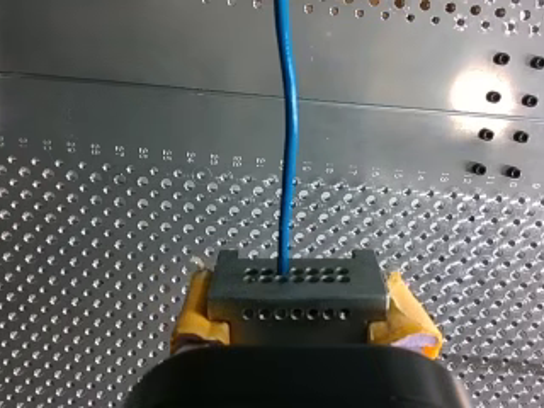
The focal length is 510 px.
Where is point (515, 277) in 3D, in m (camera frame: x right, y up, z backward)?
(0.225, -0.068, -0.466)

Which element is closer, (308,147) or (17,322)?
(308,147)

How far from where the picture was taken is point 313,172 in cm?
44.2

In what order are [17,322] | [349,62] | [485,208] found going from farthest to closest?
[17,322] → [485,208] → [349,62]

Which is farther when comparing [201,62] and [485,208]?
[485,208]

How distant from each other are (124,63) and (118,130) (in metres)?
0.054

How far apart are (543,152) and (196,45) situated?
30.3 centimetres

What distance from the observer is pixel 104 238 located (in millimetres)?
463

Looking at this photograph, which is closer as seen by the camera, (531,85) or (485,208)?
(531,85)

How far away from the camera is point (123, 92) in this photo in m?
0.427

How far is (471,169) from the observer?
1.434ft

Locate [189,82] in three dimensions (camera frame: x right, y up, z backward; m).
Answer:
(-0.067, 0.099, -0.424)

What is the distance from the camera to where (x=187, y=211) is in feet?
1.492

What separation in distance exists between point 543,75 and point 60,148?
404 mm

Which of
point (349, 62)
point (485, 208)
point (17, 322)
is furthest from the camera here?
point (17, 322)

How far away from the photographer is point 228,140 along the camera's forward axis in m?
0.436

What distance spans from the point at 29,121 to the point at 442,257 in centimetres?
37.6

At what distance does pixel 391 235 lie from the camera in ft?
1.496

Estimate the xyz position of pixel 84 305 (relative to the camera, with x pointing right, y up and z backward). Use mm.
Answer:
(-175, -94, -481)

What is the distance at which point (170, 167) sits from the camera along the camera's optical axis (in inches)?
17.47

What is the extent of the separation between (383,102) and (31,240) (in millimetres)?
332

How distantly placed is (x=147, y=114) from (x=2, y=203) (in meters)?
0.152

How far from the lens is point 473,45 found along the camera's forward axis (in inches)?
16.14
